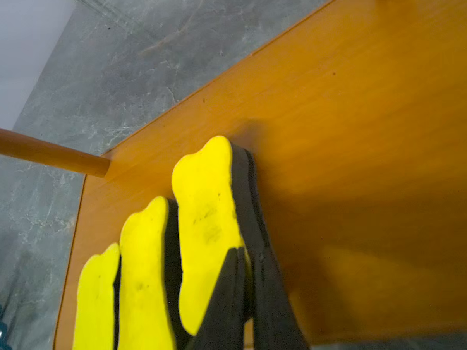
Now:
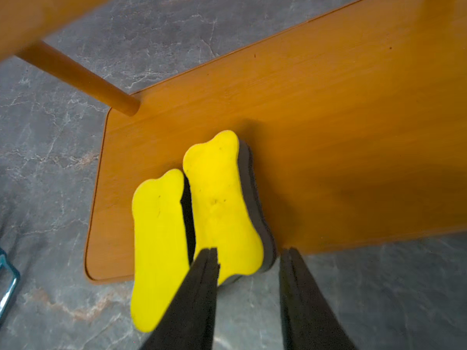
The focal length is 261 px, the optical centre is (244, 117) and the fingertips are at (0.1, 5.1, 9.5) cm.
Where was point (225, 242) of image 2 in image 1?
[143, 341]
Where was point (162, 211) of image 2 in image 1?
[99, 296]
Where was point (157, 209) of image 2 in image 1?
[96, 293]
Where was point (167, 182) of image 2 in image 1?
[106, 258]
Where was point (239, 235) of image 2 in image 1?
[156, 334]
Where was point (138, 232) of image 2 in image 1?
[77, 321]
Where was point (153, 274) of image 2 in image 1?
out of view
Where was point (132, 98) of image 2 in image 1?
[101, 159]
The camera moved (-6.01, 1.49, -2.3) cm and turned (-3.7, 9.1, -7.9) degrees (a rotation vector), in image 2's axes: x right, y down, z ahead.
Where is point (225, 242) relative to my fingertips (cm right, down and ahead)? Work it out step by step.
Match in image 1: (143, 341)
Lens distortion: small
Without the rotation = (143, 341) rotated by (3.7, -9.1, 7.9) degrees = (68, 312)
Shift in x = 68 - 225 = -157 px
Pixels from centre = 68 - 244 = -176 px
Depth = (focal length * move right - pixels from centre * move ahead) / shift = (261 * (-6.01) - (-176) * (-2.3)) / (-157) = (-1568.61 - 404.8) / (-157) = -1973.41 / (-157) = 12.6 cm
Right of the camera: about -0.9 cm
Down from the camera: about 5.6 cm
Offset = (right, down, depth) - fingertips = (-0.9, 5.6, 12.6) - (0.1, 5.1, 9.5) = (-1.0, 0.5, 3.1) cm
Would closing now pinch that exact spot? no
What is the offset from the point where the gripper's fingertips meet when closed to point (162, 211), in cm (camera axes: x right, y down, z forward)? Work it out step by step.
Match in image 1: (99, 296)
Lens distortion: small
Without the rotation = (99, 296) rotated by (3.7, -9.1, 7.9) degrees = (22, 265)
Shift in x = 22 - 162 = -140 px
Pixels from centre = 22 - 244 = -222 px
Depth = (focal length * move right - pixels from centre * move ahead) / shift = (261 * (-6.01) - (-222) * (-2.3)) / (-140) = (-1568.61 - 510.6) / (-140) = -2079.21 / (-140) = 14.9 cm
Right of the camera: about -4.7 cm
Down from the camera: about 5.0 cm
Offset = (right, down, depth) - fingertips = (-4.7, 5.0, 14.9) - (0.1, 5.1, 9.5) = (-4.8, -0.1, 5.4) cm
Would closing now pinch that exact spot? no
